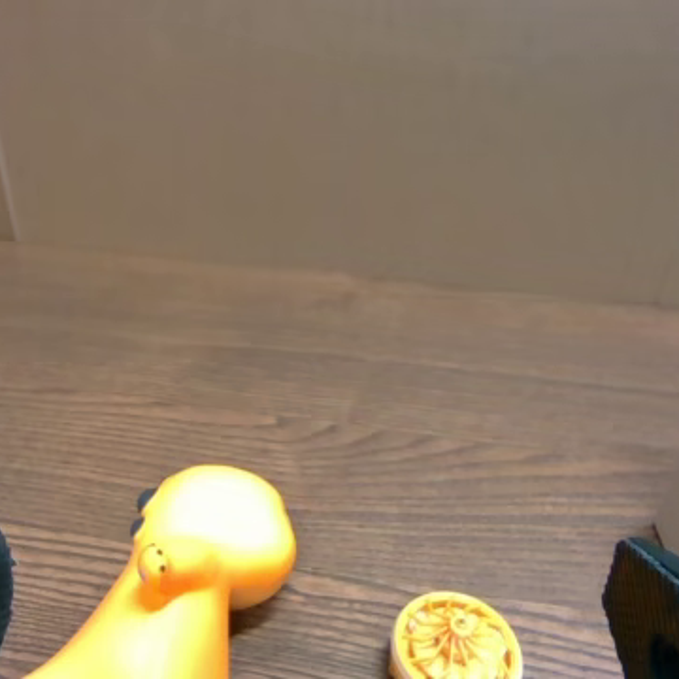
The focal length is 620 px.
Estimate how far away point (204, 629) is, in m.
0.211
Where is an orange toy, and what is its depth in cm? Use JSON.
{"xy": [212, 553], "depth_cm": 23.3}
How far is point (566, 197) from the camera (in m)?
0.549
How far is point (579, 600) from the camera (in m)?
0.293
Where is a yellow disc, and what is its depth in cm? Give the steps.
Pixel: (451, 634)
Endpoints: (393, 635), (513, 635)
Size in the image = 513 − 393 = 120 px
True size ≈ 5.0 cm
Depth = focal length × true size ÷ size in the image = 620 × 5.0 ÷ 120 = 25.8 cm
